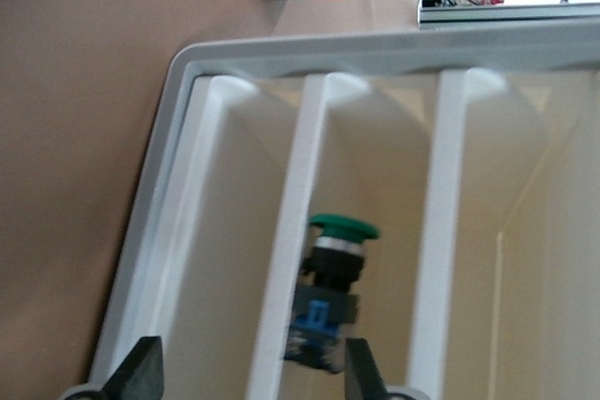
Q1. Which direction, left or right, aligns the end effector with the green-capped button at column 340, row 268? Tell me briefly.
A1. Right.

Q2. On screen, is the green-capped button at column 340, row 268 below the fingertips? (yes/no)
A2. No.

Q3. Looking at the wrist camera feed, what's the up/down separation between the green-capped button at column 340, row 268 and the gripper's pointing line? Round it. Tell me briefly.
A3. Should be 0.02 meters up.

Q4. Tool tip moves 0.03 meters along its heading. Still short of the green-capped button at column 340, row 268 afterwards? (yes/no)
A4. Yes.

